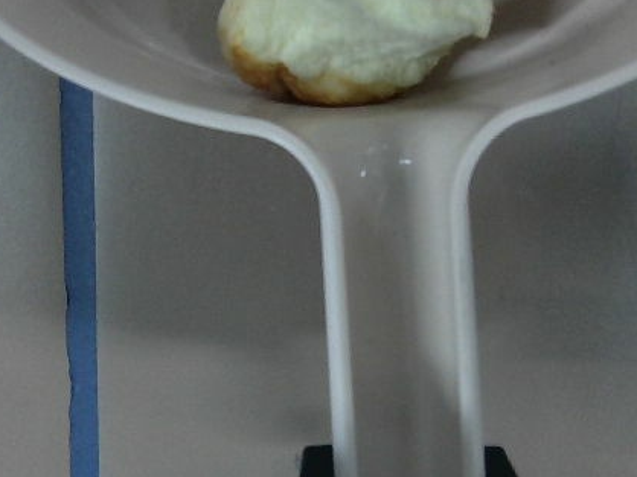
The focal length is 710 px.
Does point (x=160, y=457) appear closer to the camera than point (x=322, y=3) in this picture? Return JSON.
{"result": false}
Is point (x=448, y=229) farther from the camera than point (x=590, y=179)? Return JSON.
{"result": false}
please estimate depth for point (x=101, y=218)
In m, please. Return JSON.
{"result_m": 0.225}
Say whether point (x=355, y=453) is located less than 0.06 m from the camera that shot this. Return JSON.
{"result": false}
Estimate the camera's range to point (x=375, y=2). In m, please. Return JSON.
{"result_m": 0.156}
